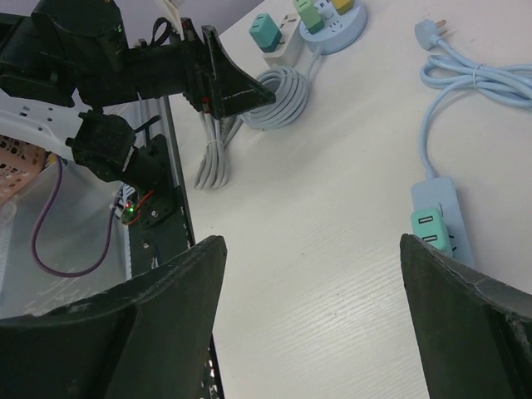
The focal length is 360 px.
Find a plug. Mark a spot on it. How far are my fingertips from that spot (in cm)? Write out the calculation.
Where the fingertips would meet: at (311, 241), depth ≈ 15.0 cm
Plug: at (427, 29), depth ≈ 46.1 cm
Ahead = object depth − fingertip depth = 46.1 − 15.0 = 31.1 cm
Right of the fingertips ≈ 14.7 cm
Down from the fingertips ≈ -23.8 cm
Distance = √(ahead² + right² + down²) = √(31.1² + 14.7² + (-23.8)²) = 41.8 cm
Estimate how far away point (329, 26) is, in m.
0.558
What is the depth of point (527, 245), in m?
0.334
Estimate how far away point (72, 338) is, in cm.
5.6
